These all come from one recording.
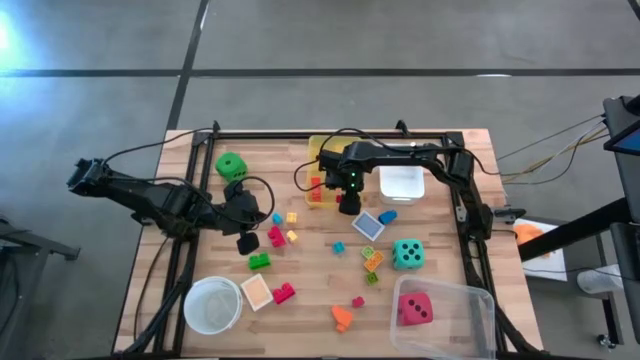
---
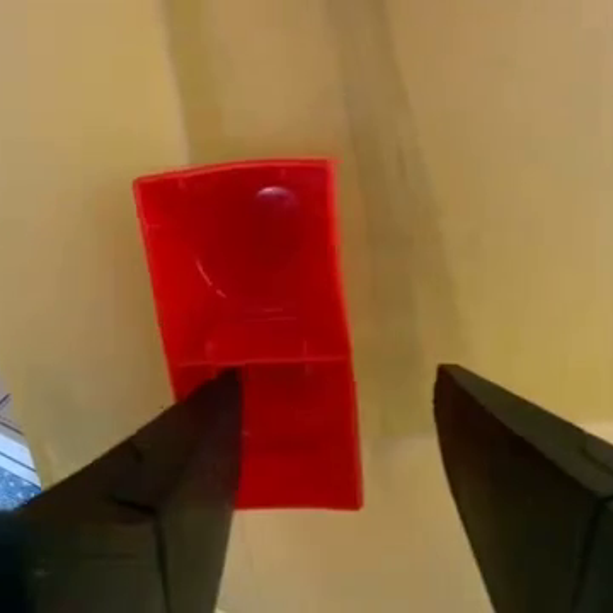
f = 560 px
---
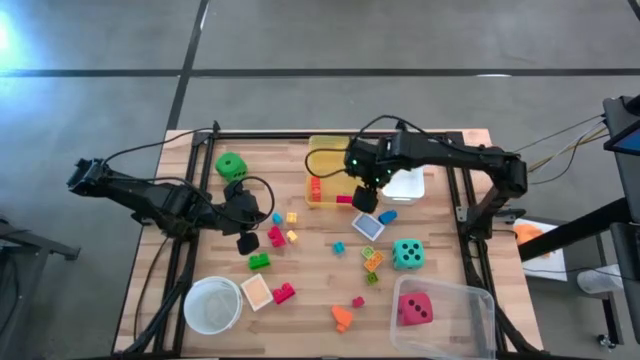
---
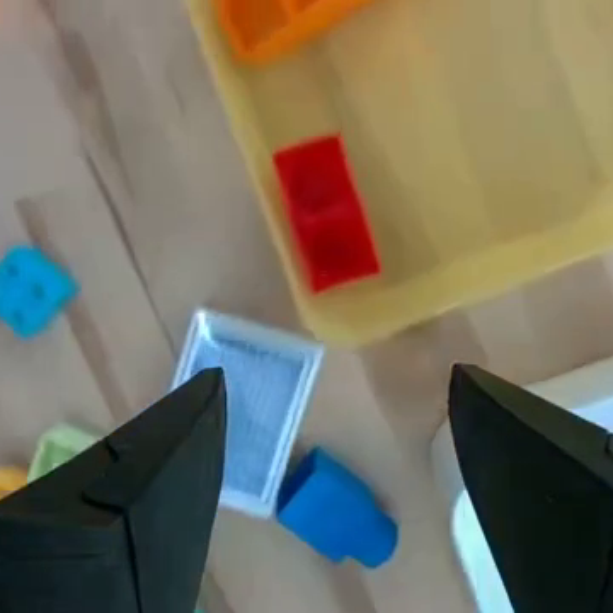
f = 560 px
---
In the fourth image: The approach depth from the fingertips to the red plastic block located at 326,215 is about 5.6 inches.
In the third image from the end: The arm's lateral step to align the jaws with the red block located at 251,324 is 0.7 inches to the left.
